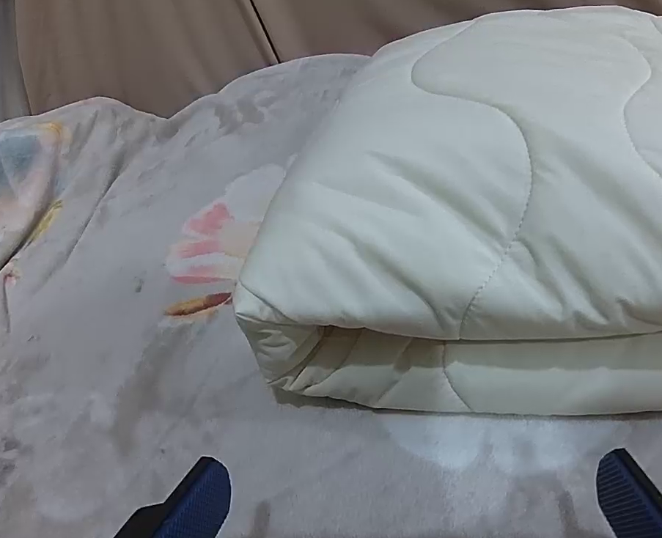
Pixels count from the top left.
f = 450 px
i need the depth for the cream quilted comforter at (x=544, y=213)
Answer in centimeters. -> Maybe 14.0 centimetres.
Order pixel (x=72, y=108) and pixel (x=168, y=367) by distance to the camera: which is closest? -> I'd say pixel (x=168, y=367).
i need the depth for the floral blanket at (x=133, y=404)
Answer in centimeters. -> Roughly 19.7 centimetres from the viewpoint.
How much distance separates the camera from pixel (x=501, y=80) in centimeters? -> Around 17.8 centimetres.
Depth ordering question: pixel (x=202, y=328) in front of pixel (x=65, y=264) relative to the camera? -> Yes
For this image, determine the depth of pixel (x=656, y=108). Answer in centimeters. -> The camera is 14.7 centimetres from pixel (x=656, y=108).
